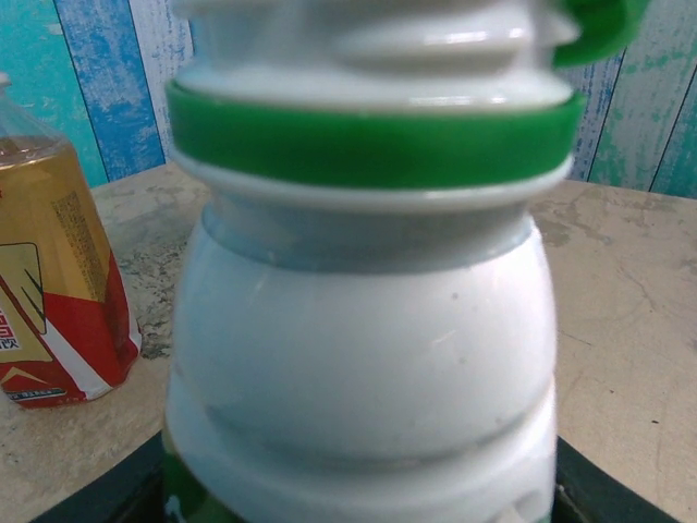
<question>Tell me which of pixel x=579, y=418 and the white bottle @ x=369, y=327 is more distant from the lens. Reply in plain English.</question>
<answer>Pixel x=579, y=418, by depth.</answer>
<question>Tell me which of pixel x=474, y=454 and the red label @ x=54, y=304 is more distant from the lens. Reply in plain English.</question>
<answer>The red label @ x=54, y=304, by depth.</answer>
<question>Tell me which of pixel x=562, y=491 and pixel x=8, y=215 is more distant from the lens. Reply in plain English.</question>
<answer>Pixel x=8, y=215, by depth.</answer>
